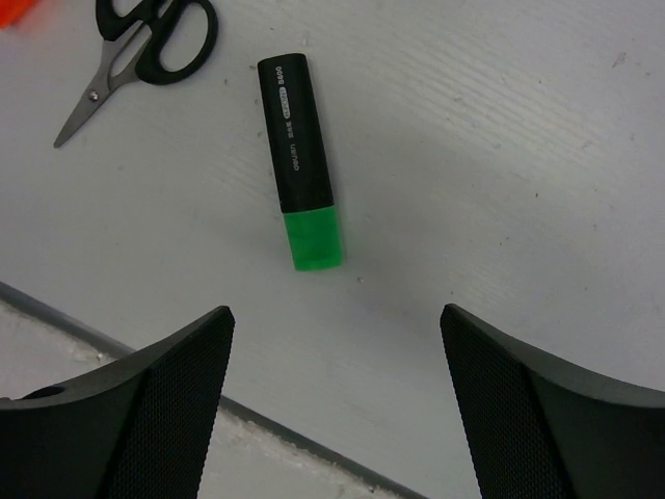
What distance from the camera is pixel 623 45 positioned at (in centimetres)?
18.1

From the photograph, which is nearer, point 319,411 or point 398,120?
point 398,120

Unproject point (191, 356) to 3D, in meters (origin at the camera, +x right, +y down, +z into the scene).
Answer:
(-0.039, 0.026, 0.106)

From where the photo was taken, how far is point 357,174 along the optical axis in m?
0.211

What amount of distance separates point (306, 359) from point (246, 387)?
4.5cm

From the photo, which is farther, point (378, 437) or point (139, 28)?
point (378, 437)

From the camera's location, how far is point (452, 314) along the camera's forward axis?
13.3 cm

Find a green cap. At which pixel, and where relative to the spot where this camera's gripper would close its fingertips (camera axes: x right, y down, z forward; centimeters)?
(314, 240), offset (-1.2, -2.6, 5.9)

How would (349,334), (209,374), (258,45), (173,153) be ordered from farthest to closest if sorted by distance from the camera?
(349,334), (173,153), (258,45), (209,374)

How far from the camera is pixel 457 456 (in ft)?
0.840

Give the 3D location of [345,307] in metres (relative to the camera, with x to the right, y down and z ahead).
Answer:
(0.003, 0.029, 0.234)

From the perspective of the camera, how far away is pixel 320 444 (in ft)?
0.867

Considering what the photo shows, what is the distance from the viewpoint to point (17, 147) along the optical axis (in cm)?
22.7

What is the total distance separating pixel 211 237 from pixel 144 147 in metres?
0.059

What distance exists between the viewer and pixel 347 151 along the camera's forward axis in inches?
8.18

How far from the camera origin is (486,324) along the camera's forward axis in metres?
0.114

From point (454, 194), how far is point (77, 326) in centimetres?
24.3

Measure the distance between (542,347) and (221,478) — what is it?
0.224 meters
